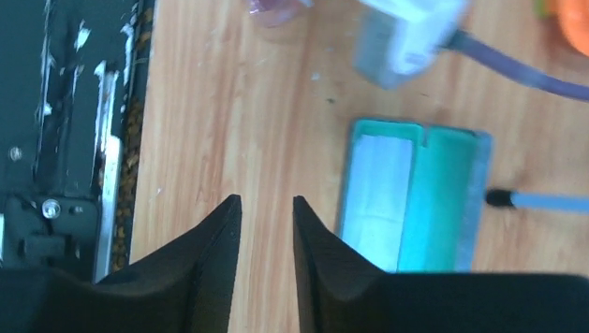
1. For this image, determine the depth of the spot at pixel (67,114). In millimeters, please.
approx. 312 millimeters
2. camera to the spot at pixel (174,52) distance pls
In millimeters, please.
approx. 319 millimeters
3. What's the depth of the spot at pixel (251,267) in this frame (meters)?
approx. 0.367 meters
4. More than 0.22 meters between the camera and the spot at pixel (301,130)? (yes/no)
yes
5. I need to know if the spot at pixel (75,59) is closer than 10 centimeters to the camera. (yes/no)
no
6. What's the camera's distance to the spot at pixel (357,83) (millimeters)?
approx. 355 millimeters
